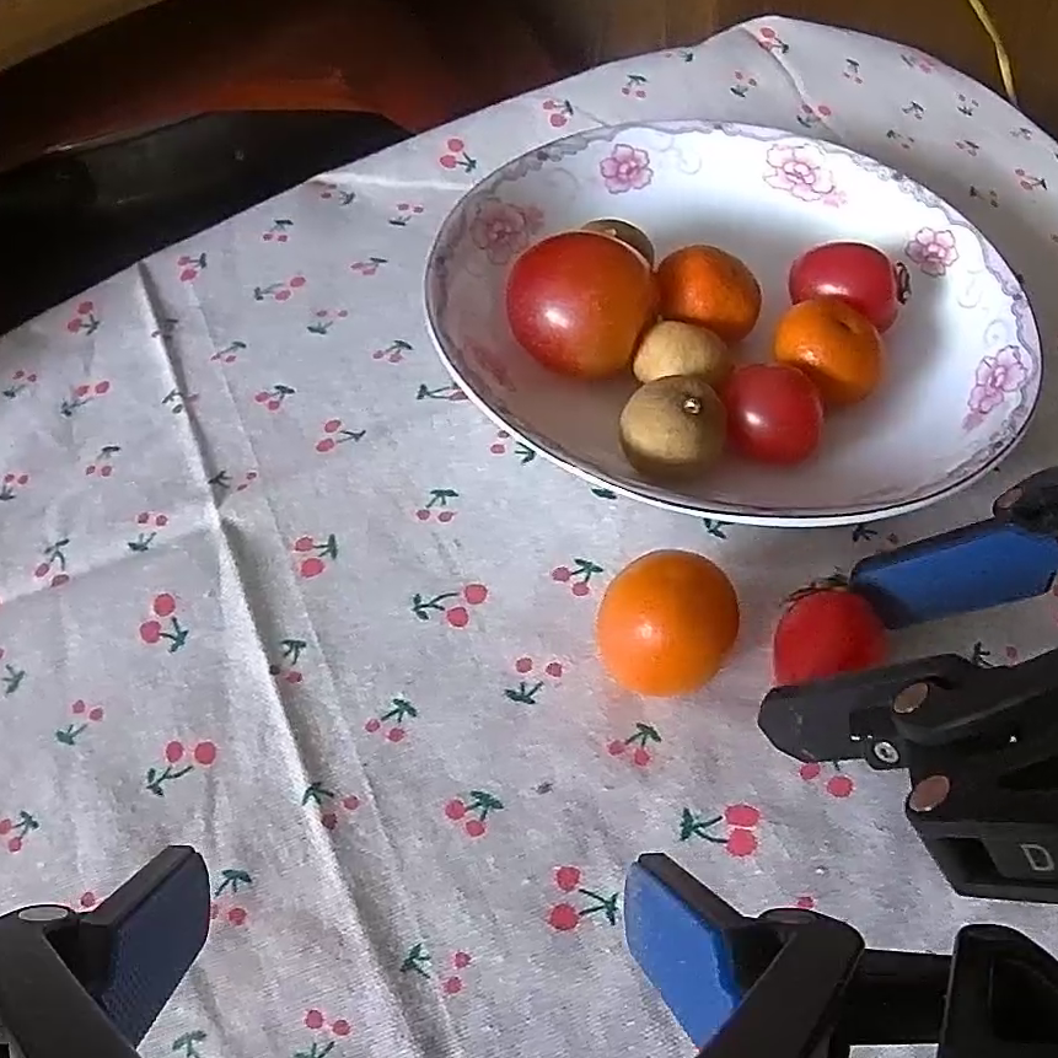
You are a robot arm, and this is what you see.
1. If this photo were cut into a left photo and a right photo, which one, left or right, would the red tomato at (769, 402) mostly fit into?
right
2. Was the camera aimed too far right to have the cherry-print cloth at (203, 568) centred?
yes
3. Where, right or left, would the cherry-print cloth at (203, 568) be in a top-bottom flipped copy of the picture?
left
